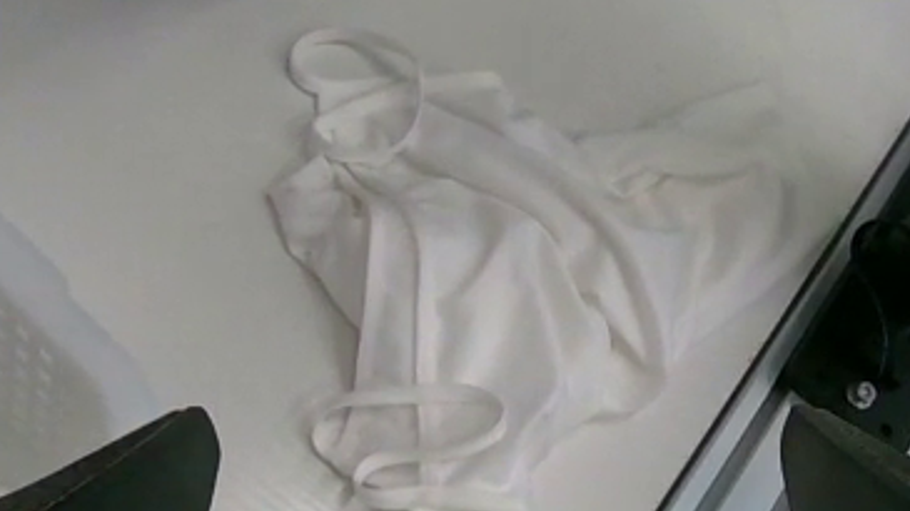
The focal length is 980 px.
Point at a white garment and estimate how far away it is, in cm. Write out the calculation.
Pixel: (527, 275)
Edge pixels: (292, 55), (641, 404)
Span in the image = sqrt((641 - 292)^2 + (404 - 55)^2) = 494 px
Actual span: about 22.9 cm
Distance = focal length * actual span / span in the image = 980 * 22.9 / 494 = 45.4 cm
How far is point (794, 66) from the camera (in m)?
0.548
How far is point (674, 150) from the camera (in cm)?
50.2
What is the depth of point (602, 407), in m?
0.432
